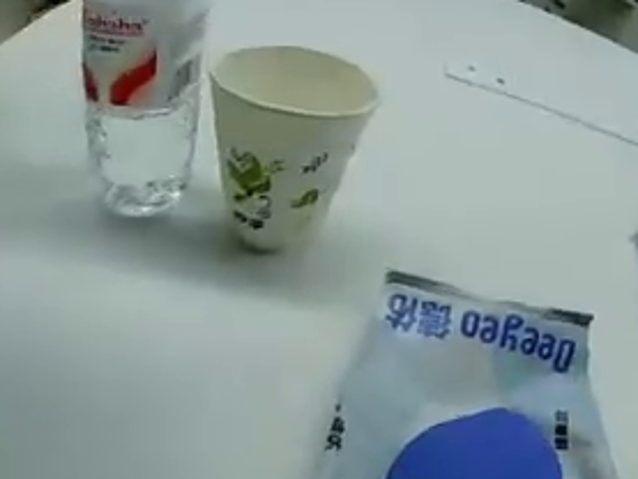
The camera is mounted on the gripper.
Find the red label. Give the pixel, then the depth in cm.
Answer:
(148, 31), 17.6 centimetres
